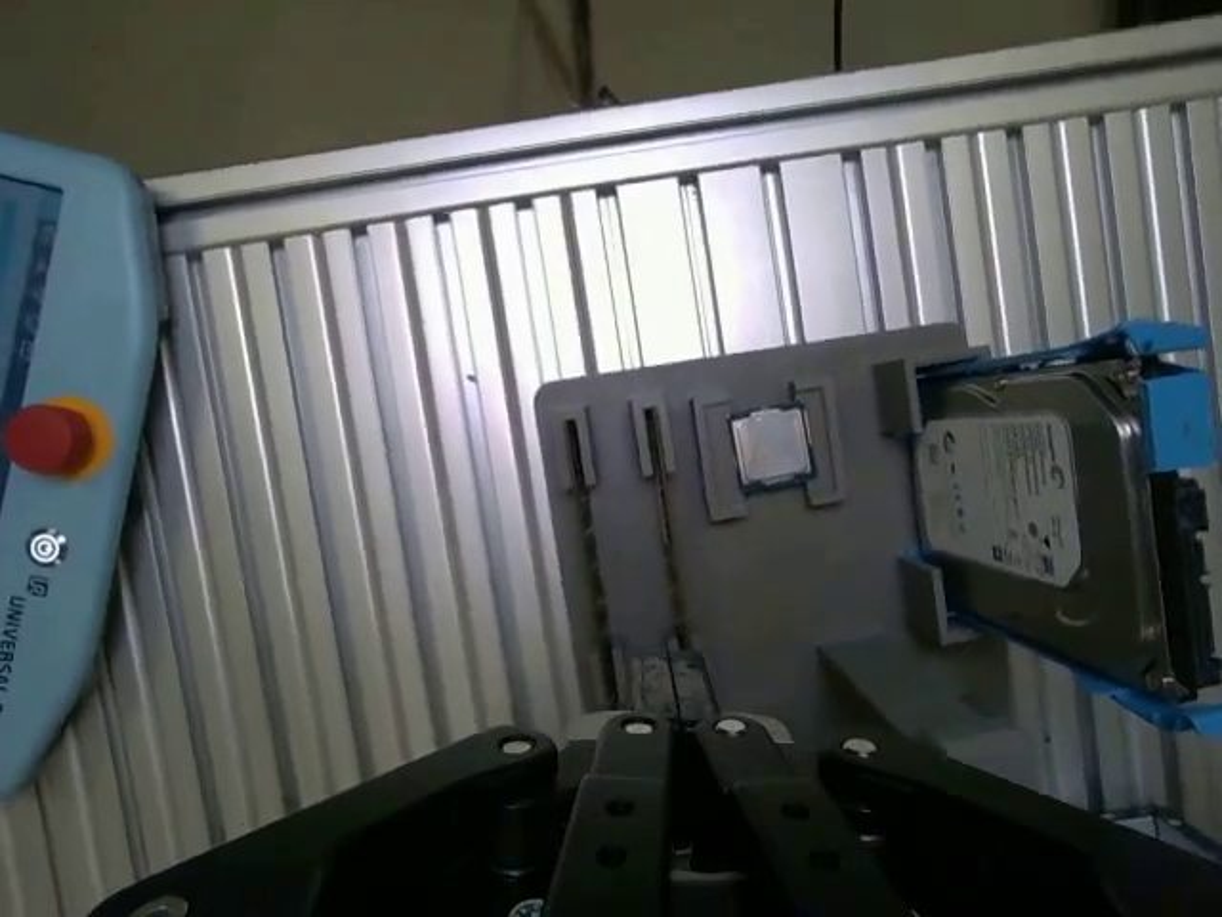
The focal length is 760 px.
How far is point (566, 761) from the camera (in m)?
0.113
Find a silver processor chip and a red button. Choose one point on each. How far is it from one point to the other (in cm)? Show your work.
Silver processor chip: pixel (774, 446), depth ~ 34.4 cm
Red button: pixel (56, 436), depth ~ 31.0 cm
Gap in the image plane ~ 30.4 cm
Depth gap = 34.4 - 31.0 = 3.4 cm
Straight-line distance = sqrt(gap in the image plane**2 + depth gap**2) = sqrt(30.4**2 + 3.4**2) = 30.6 cm
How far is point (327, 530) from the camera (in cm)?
36.5
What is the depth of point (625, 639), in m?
0.359
